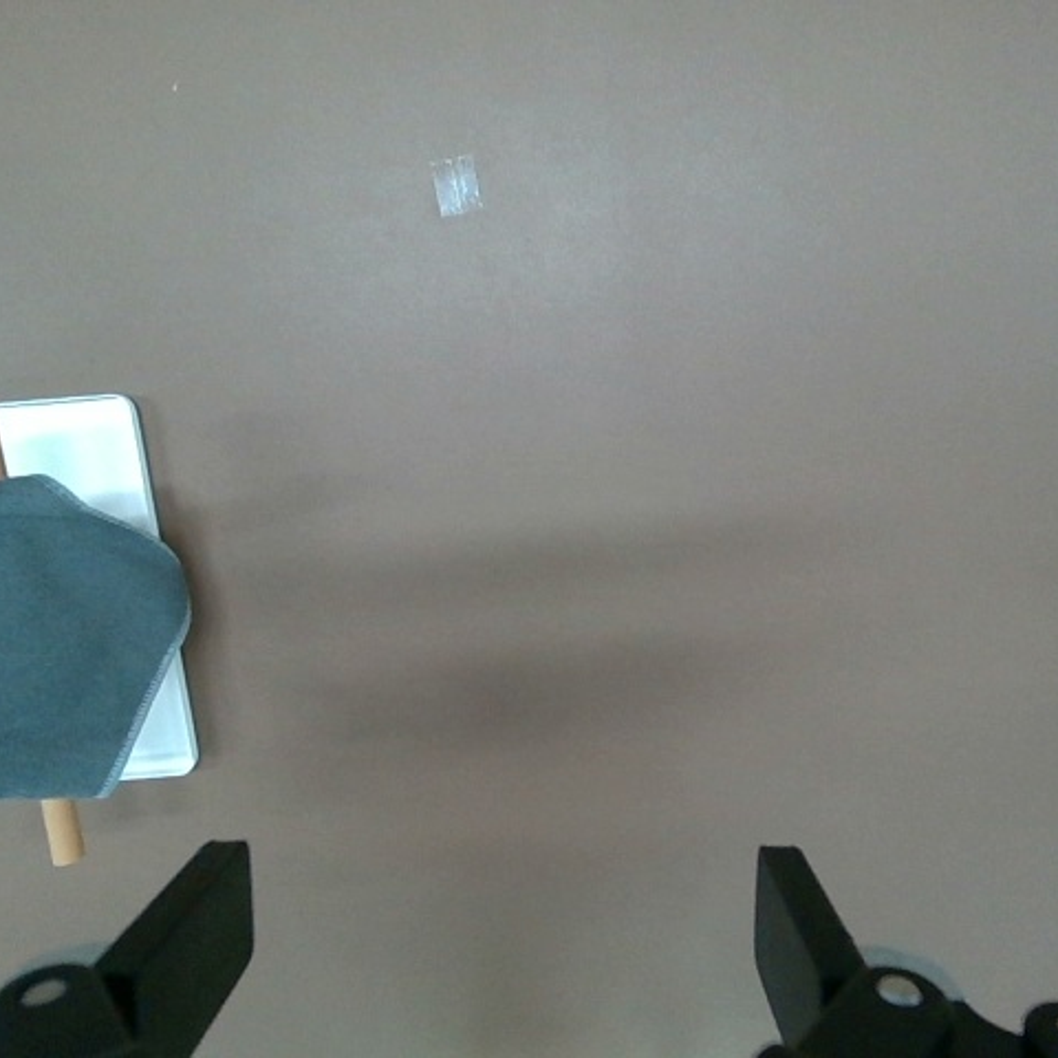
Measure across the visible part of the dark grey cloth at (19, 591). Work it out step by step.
Actual span ~ 15.6 cm
Edge pixels: (19, 479), (19, 796)
Span in pixels = 796 - 479 = 317 px
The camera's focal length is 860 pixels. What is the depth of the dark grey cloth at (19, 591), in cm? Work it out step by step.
Depth = focal length * actual span / span in pixels = 860 * 15.6 / 317 = 42.3 cm
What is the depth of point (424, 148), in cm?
48.0
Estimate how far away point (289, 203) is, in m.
0.484
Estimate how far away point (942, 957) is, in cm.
59.1
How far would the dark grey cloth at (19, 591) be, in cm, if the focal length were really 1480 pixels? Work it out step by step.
Depth = focal length * actual span / span in pixels = 1480 * 15.6 / 317 = 72.8 cm
